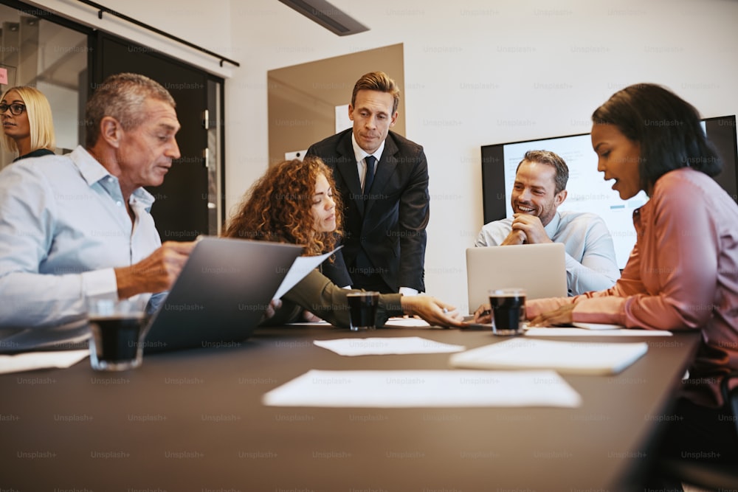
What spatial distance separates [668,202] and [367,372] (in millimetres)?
874

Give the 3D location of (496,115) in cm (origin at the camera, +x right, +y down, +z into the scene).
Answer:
(85, -87, 393)

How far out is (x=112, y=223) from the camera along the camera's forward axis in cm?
160

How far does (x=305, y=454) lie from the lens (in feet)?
1.52

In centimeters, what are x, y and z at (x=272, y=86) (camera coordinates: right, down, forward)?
(-79, -131, 484)

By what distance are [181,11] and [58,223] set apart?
3.65 m

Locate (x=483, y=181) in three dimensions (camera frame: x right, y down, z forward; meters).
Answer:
(0.76, -0.43, 3.91)

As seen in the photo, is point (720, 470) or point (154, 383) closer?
point (154, 383)

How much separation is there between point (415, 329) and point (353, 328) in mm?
167

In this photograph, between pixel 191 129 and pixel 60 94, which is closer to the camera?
pixel 60 94

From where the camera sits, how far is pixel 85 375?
867 millimetres

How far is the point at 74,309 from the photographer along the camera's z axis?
1211 mm

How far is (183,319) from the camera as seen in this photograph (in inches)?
42.7

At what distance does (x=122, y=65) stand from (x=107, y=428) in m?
4.07

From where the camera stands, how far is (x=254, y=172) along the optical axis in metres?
4.91

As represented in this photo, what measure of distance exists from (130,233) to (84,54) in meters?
2.83

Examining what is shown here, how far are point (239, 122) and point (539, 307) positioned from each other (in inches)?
153

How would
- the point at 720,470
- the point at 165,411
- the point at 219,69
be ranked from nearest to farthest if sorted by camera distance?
the point at 165,411 < the point at 720,470 < the point at 219,69

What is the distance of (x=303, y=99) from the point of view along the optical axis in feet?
15.3

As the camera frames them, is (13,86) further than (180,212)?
No

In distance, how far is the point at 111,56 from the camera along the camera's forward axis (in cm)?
400

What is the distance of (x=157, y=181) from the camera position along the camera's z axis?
1778mm

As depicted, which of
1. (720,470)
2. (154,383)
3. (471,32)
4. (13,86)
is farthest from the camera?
(471,32)
